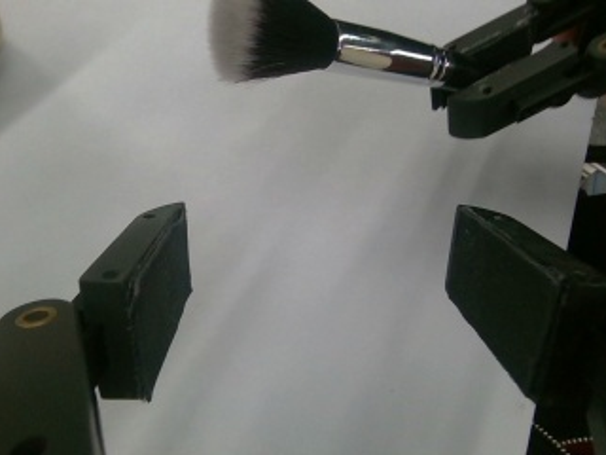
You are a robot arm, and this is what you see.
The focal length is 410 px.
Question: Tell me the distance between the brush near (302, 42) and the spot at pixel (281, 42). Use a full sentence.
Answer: The distance of the brush near (302, 42) from the spot at pixel (281, 42) is about 6 mm.

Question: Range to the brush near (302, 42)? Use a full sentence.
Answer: The brush near (302, 42) appears at a camera distance of 102 mm.

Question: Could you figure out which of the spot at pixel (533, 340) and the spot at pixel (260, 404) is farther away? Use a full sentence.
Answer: Seen from the camera, of the spot at pixel (533, 340) and the spot at pixel (260, 404) the further one is the spot at pixel (260, 404).

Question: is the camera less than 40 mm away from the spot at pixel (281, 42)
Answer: No

